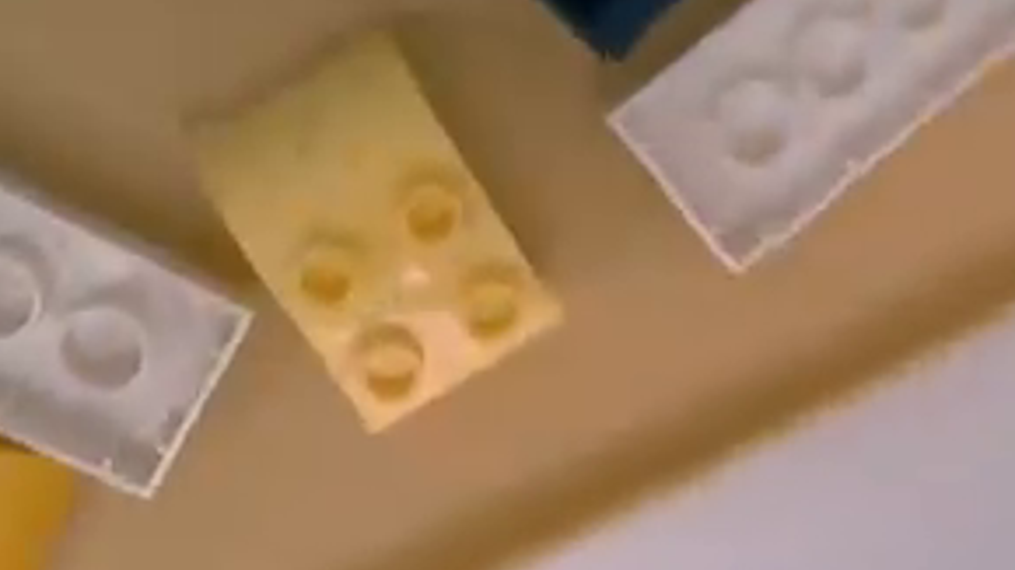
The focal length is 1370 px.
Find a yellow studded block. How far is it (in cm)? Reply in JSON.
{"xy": [337, 180], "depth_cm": 18.9}
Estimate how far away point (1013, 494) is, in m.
0.243
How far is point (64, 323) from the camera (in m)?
0.190
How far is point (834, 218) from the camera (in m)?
0.223
